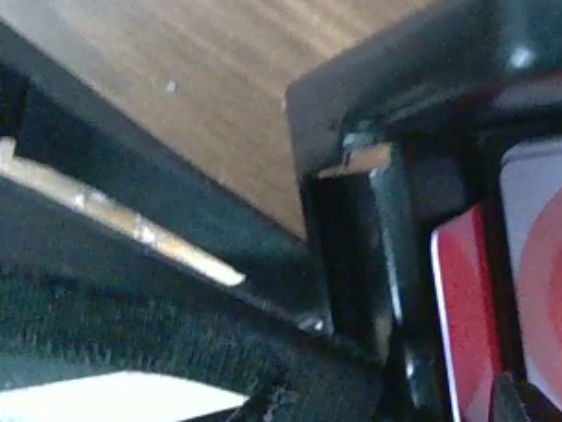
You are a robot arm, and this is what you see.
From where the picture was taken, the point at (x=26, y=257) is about 7.5 cm away.
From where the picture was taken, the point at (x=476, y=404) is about 10.4 cm away.
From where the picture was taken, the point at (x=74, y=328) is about 7.9 cm away.
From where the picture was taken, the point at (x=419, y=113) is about 8.0 cm away.
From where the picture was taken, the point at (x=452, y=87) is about 6.8 cm away.
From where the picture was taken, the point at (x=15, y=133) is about 11.5 cm away.
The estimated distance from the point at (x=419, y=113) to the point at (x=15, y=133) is 6.5 cm.
